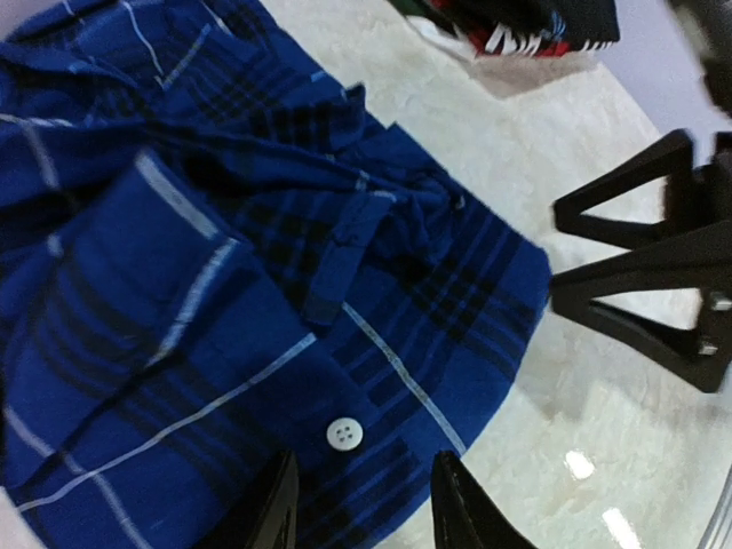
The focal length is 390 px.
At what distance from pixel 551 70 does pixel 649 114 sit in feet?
0.632

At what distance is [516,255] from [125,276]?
0.163 meters

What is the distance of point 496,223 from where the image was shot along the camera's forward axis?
0.602 ft

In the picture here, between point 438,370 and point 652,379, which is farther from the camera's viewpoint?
point 652,379

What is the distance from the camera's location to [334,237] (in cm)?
10.8

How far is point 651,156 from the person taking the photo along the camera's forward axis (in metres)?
0.134

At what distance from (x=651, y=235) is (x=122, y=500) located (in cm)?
25.5

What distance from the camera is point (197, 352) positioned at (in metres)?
0.103

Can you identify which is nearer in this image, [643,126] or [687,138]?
[687,138]

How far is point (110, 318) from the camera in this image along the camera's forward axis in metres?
0.079

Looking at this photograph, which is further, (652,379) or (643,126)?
(643,126)

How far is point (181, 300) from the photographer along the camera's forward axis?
83mm

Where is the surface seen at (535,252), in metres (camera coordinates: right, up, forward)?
(0.085, 0.008, 0.180)

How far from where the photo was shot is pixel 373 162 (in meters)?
0.185

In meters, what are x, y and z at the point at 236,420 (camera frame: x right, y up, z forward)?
(-0.041, -0.049, 0.114)

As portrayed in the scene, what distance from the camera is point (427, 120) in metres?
0.265

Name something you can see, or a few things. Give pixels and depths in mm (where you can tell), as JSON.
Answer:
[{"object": "shirt", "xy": [229, 286]}, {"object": "white button", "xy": [343, 432], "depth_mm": 125}]

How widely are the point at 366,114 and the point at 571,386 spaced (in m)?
0.219
